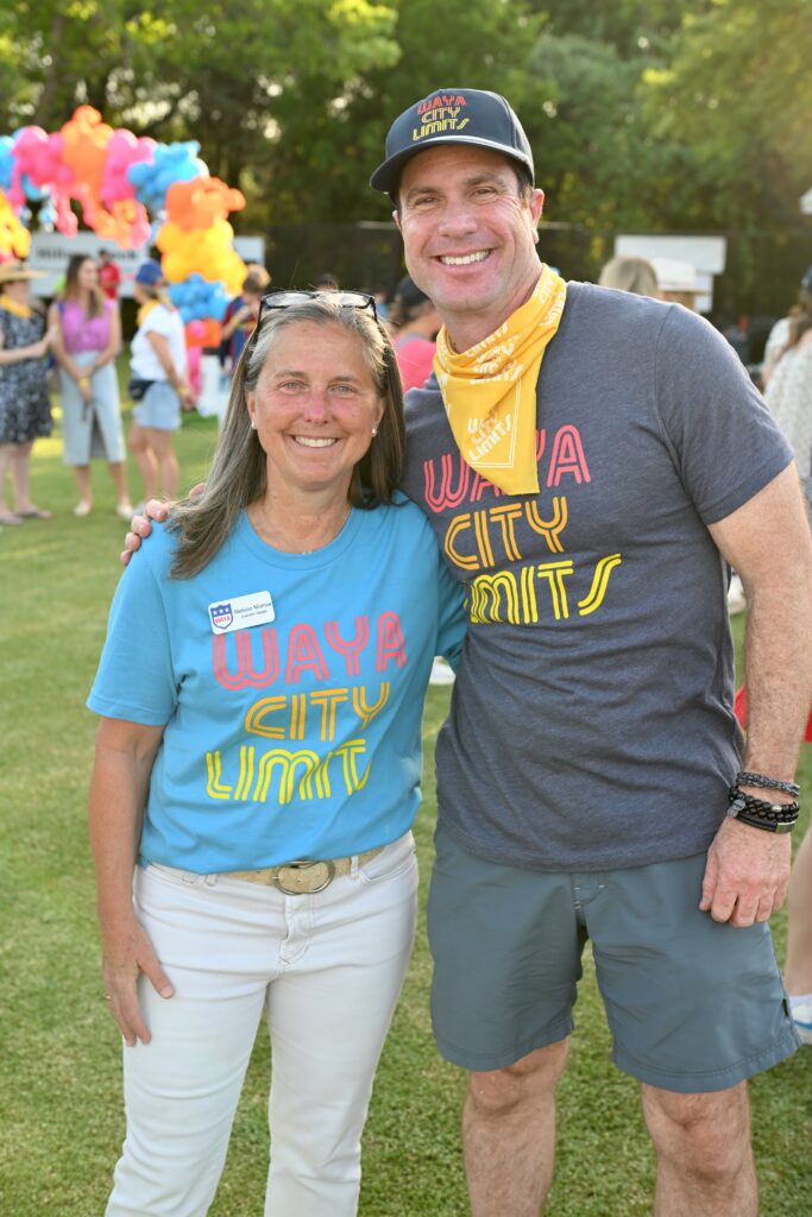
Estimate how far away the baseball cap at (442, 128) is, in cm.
195.0
